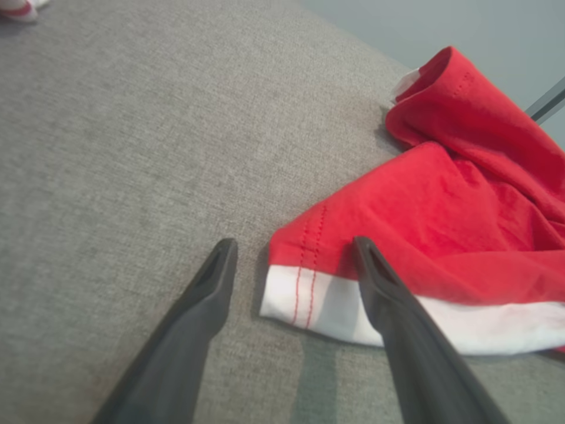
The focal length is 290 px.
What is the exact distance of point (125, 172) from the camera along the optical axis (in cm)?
10.9

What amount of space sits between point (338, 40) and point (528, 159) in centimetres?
18.6

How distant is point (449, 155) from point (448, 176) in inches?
1.05

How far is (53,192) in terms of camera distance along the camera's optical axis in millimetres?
97

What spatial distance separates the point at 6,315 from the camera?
0.080 meters

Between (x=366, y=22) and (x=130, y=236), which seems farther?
(x=366, y=22)

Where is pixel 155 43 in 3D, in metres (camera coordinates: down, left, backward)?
(-0.087, 0.066, -0.149)

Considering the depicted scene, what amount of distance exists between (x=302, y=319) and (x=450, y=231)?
9.3 centimetres

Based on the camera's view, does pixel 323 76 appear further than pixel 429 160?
Yes

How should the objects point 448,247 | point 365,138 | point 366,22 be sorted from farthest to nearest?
point 366,22
point 365,138
point 448,247

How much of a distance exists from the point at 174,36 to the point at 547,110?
825mm

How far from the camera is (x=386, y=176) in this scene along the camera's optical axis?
5.27 inches

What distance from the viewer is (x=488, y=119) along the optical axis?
0.525ft

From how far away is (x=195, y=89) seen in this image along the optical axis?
5.62 inches

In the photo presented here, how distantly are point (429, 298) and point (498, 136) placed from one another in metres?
0.122

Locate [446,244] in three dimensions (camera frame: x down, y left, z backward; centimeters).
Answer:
(1.6, -8.1, -13.9)

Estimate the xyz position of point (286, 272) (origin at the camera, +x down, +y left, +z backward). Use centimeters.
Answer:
(2.1, -0.1, -10.0)

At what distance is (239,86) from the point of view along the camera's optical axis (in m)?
0.157

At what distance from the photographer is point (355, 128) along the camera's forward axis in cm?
17.9

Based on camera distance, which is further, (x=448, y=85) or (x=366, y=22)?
(x=366, y=22)

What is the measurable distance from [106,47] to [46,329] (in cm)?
12.3

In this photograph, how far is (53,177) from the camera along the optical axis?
3.92 inches

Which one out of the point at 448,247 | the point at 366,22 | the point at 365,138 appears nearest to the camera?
the point at 448,247
